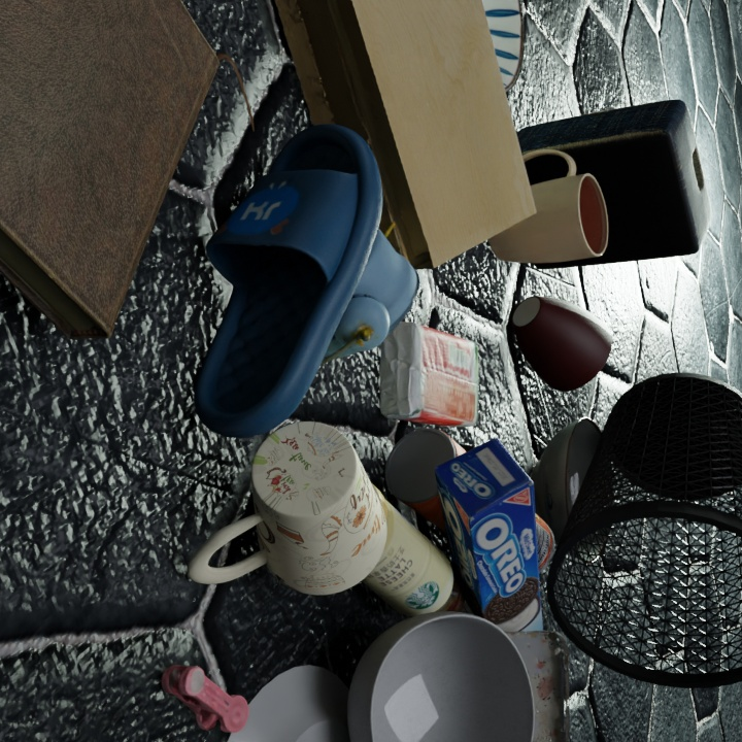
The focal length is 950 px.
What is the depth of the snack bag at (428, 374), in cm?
77.9
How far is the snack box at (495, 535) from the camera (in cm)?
74.8
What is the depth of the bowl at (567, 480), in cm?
100.2
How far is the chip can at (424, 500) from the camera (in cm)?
80.5
